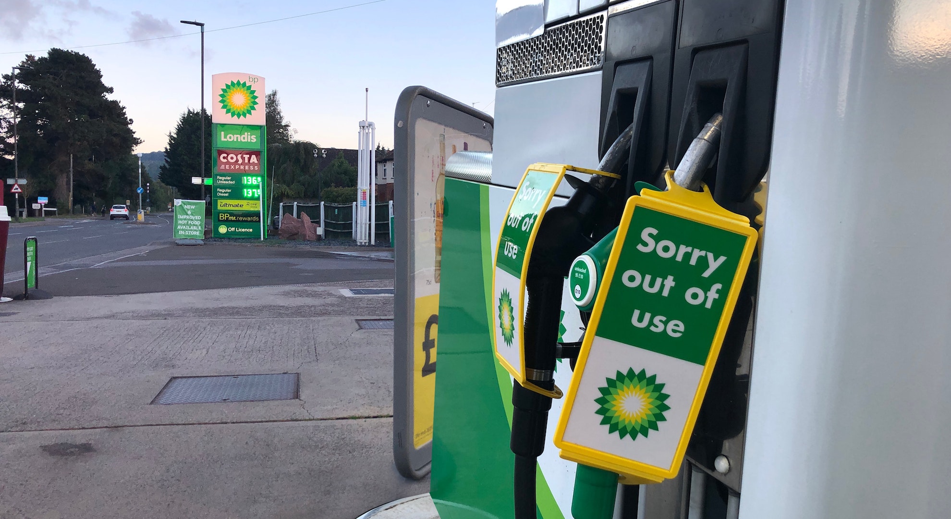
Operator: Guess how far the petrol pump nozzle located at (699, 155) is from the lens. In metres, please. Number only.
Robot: 0.930
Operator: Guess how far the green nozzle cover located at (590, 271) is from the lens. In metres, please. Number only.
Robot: 0.904
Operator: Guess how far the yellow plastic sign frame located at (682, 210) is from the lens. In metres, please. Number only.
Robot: 0.873
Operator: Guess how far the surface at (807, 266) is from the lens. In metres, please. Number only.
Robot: 0.827
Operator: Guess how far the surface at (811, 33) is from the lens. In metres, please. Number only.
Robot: 0.827
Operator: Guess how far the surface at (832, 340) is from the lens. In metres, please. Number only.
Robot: 0.812
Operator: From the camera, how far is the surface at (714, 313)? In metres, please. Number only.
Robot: 0.885
